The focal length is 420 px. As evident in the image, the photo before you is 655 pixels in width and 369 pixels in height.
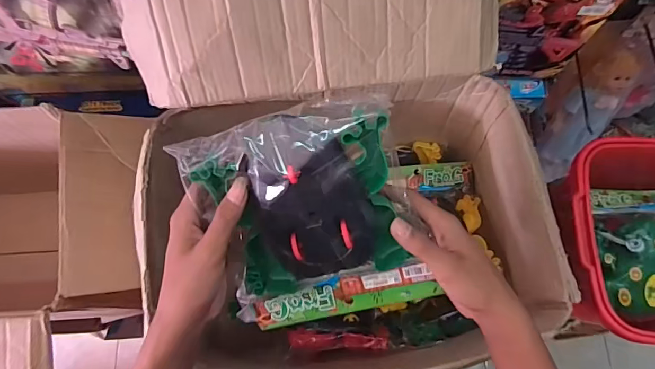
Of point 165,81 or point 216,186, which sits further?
point 165,81

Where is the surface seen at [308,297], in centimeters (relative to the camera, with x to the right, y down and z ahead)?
(-1.8, 11.0, 40.6)

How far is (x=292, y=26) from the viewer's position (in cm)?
47.2

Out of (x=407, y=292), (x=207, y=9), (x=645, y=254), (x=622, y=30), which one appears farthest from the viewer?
(x=622, y=30)

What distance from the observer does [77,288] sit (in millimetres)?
519

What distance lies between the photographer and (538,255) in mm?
478

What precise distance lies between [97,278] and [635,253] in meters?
0.74

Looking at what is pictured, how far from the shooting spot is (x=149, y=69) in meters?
0.49

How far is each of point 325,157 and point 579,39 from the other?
463mm

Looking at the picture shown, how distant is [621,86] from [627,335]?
1.958 feet

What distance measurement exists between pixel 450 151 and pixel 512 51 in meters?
0.18

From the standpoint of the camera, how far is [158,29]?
0.46 meters

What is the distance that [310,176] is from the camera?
323mm

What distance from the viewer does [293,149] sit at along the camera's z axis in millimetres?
322

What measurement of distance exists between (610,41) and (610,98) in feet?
0.47

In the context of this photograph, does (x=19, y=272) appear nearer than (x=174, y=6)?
No

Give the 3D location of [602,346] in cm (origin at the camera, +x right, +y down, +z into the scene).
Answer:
(84.1, 49.7, 127.8)

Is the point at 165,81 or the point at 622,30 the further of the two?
the point at 622,30

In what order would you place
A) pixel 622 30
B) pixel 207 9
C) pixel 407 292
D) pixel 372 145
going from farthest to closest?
1. pixel 622 30
2. pixel 207 9
3. pixel 407 292
4. pixel 372 145

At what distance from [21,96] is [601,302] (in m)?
1.07

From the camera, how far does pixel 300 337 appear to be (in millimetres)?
589

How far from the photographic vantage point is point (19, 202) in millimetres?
975

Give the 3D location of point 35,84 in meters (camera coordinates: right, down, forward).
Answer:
(-0.508, -0.174, 0.728)
